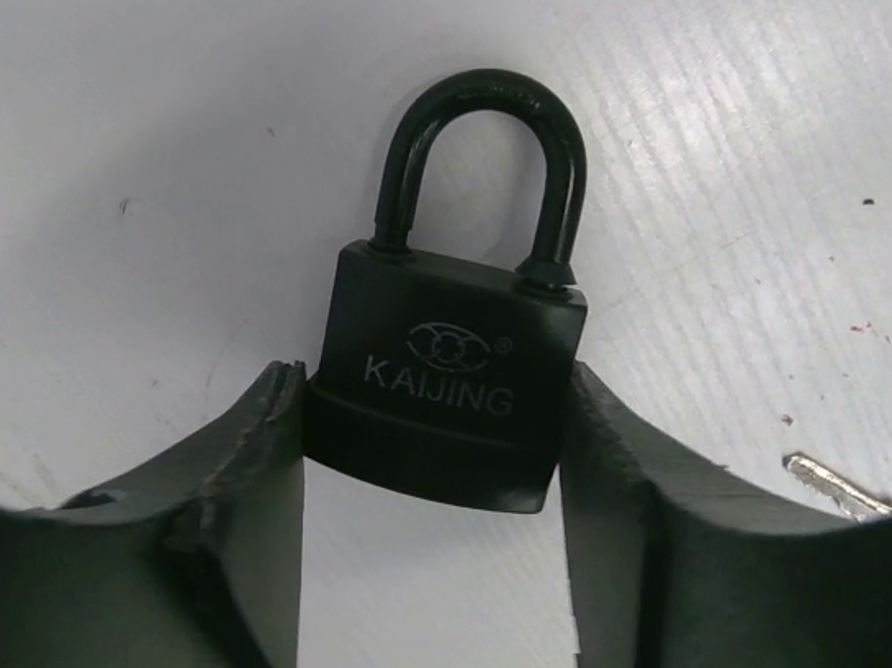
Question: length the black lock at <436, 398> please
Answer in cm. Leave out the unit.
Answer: 8.8

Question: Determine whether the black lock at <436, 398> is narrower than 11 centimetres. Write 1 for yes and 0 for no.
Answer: 1

